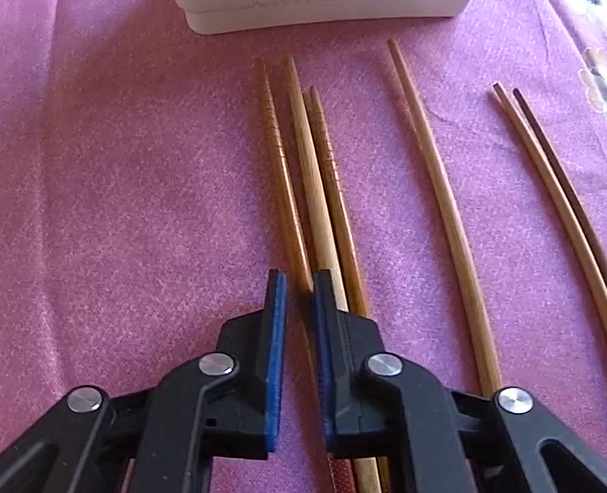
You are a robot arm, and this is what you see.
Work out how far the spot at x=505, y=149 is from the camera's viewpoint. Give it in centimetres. About 15.7 centimetres from the camera.
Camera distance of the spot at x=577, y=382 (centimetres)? 14.1 centimetres, roughly.
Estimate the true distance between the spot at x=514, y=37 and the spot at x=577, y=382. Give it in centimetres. ~16.4 centimetres
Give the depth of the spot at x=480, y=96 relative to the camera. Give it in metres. It's about 0.161 metres away.
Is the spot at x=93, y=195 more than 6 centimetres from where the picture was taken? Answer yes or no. Yes
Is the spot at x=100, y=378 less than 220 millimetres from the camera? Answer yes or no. Yes
